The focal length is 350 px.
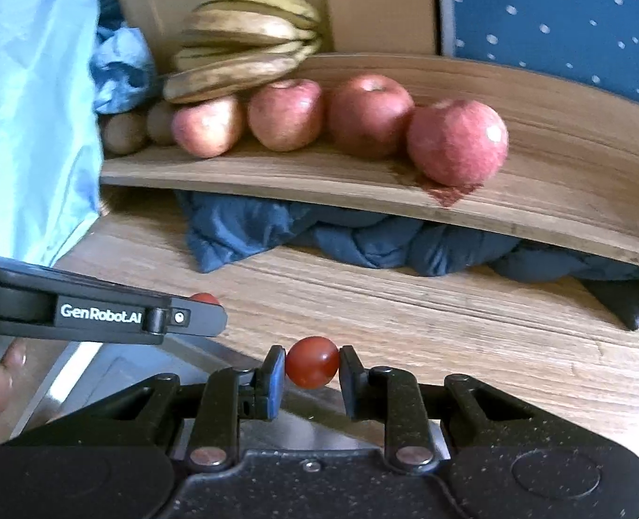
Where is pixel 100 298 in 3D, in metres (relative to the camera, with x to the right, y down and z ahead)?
(-0.078, 0.014, 0.108)

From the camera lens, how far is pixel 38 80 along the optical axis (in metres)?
0.259

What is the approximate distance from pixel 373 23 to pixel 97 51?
283mm

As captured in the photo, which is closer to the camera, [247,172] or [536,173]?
[536,173]

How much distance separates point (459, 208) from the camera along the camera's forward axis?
213mm

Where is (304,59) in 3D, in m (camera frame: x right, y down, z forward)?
(-0.012, -0.174, 0.270)

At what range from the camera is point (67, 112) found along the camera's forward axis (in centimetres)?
28.2

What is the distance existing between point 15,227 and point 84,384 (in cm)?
21.7

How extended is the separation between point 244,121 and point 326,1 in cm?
13.3

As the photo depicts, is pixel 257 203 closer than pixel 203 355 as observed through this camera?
No

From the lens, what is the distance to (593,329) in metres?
0.201

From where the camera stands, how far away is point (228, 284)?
0.933ft

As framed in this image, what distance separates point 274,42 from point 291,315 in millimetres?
215

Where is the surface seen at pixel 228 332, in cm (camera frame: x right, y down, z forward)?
(-6.8, 5.4, 25.2)

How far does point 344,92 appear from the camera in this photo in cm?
23.7

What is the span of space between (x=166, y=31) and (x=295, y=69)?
17.7 centimetres

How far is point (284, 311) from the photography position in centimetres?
25.8

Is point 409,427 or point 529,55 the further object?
point 529,55

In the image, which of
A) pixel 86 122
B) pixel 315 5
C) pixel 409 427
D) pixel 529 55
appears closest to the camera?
pixel 409 427

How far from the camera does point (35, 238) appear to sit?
11.58 inches

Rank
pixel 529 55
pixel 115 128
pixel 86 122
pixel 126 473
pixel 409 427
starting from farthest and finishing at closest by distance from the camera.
pixel 115 128
pixel 86 122
pixel 529 55
pixel 409 427
pixel 126 473

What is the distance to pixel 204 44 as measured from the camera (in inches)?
9.82

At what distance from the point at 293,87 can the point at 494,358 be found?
0.807 ft
